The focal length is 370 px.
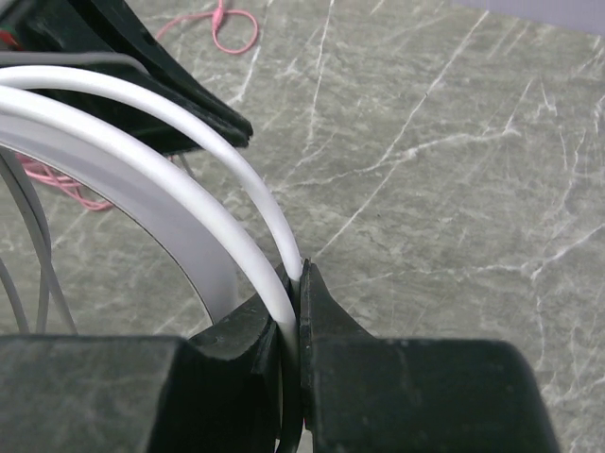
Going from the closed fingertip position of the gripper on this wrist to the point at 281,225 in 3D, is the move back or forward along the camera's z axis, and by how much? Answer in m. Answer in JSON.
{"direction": "back", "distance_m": 0.031}

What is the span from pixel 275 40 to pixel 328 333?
0.59 meters

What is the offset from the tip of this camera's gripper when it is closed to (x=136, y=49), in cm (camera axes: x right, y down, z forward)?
(-9.3, -11.8, 6.0)

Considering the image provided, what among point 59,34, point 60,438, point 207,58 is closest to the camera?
point 60,438

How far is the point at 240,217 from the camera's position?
0.50 meters

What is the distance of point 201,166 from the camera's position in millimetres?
526

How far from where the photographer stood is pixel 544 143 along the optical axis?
49.7 cm

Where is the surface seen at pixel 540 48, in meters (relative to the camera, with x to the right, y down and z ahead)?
(0.339, -0.259, 0.540)

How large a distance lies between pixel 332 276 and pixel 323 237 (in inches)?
2.03

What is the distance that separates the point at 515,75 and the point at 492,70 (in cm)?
3.2

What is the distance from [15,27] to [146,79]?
0.194 ft

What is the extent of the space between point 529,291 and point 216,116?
1.355ft

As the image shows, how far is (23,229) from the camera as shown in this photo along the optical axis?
20.40 inches

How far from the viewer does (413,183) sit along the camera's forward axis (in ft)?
1.62

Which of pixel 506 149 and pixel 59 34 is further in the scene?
pixel 506 149

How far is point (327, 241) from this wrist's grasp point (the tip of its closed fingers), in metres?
0.33

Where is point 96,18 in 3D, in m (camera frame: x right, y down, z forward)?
(-0.112, -0.109, 0.194)

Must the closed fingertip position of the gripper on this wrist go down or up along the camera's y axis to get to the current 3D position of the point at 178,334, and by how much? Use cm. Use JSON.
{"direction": "down", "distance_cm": 11.9}

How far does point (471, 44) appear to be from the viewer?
551 millimetres

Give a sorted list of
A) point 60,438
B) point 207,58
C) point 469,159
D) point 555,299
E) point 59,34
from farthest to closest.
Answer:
point 207,58
point 469,159
point 555,299
point 59,34
point 60,438

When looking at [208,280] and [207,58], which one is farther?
[207,58]

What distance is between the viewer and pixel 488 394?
3.1 centimetres

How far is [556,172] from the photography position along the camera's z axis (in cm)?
48.5

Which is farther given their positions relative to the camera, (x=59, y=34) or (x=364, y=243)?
(x=364, y=243)

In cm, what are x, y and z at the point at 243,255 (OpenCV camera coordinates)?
(-1.7, 0.8, 9.3)

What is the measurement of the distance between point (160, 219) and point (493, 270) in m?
0.44

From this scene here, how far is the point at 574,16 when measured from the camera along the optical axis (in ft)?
1.75
